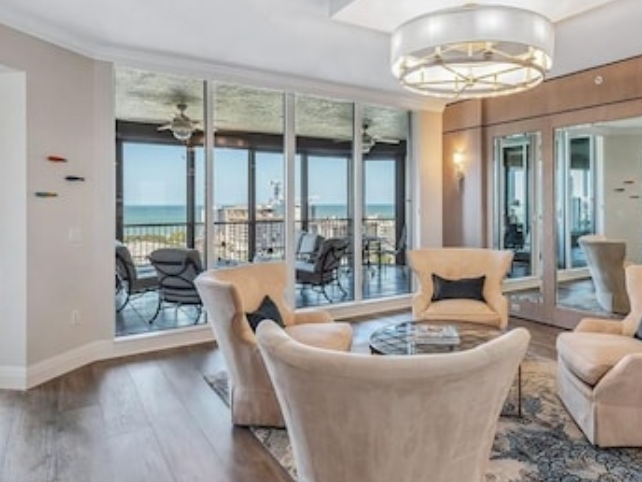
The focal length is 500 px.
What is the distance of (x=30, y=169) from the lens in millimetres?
4235

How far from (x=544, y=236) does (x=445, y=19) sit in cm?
358

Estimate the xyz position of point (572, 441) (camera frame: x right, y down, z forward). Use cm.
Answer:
(148, 117, 281)

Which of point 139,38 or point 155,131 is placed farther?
point 155,131

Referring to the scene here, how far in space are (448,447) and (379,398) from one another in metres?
0.32

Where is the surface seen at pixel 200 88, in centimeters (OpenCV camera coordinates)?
(-118, -158, 522)

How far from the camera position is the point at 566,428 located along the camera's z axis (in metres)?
2.97

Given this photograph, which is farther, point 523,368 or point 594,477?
point 523,368

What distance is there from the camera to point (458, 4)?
2.87 m

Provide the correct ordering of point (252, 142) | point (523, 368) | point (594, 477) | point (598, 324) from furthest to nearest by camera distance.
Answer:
point (252, 142), point (523, 368), point (598, 324), point (594, 477)

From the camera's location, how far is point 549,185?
206 inches

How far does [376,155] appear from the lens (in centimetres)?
644

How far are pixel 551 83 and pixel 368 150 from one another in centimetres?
236

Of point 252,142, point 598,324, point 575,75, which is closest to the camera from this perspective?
point 598,324

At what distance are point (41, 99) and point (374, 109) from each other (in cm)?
360

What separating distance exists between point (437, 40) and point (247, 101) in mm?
3555

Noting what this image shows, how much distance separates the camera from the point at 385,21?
3215 mm

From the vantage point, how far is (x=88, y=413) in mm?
3694

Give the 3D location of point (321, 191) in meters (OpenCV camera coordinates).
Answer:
(0.06, -0.64, 6.28)

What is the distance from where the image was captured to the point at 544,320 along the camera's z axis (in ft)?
17.8

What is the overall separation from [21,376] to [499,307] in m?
3.83

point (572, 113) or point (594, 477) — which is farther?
point (572, 113)

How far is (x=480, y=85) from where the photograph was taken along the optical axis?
3.33m
